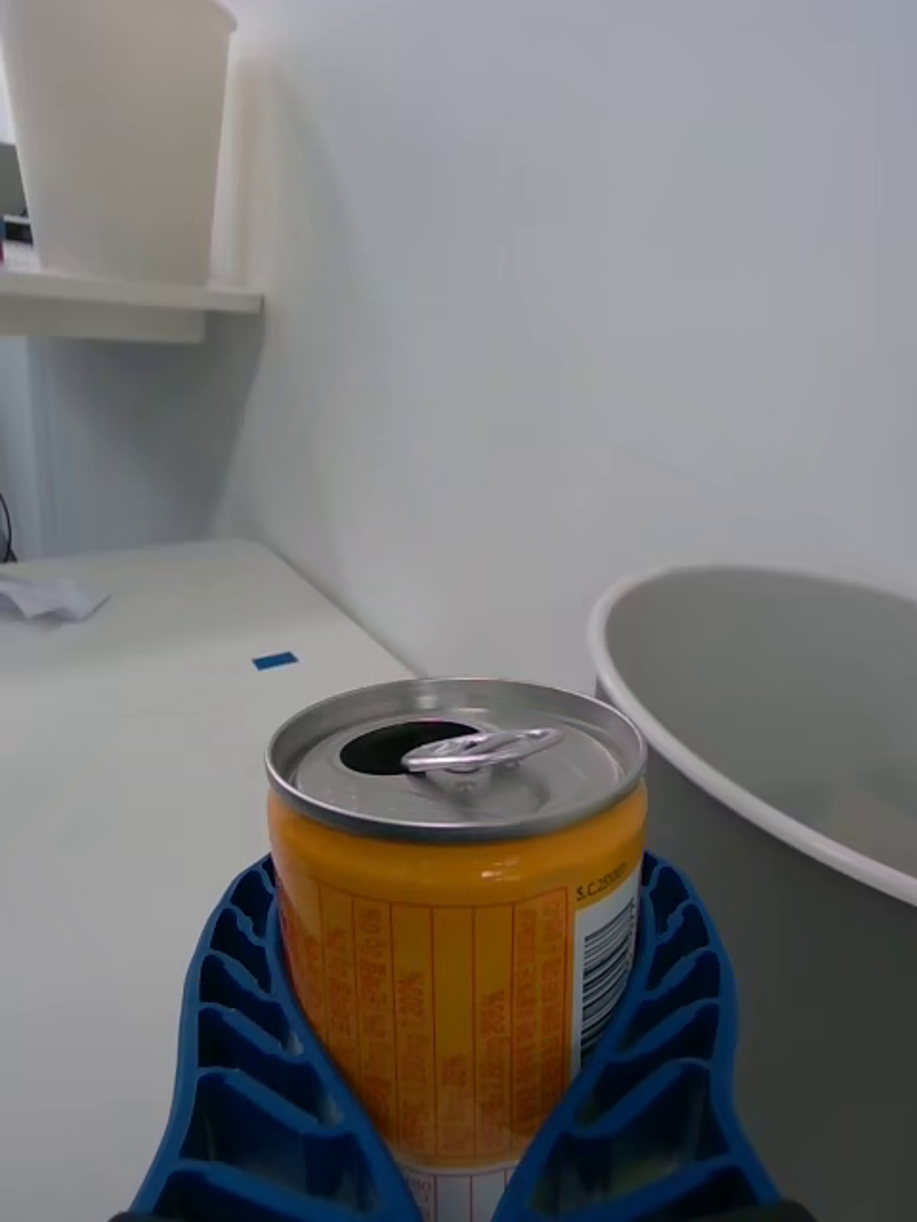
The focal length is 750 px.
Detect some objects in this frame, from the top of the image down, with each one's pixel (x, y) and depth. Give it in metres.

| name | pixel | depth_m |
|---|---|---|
| white plastic bucket | [117, 105] | 0.705 |
| white shelf | [33, 300] | 0.760 |
| crumpled white paper | [65, 600] | 0.701 |
| blue tape piece | [277, 661] | 0.653 |
| white plastic bucket | [776, 711] | 0.336 |

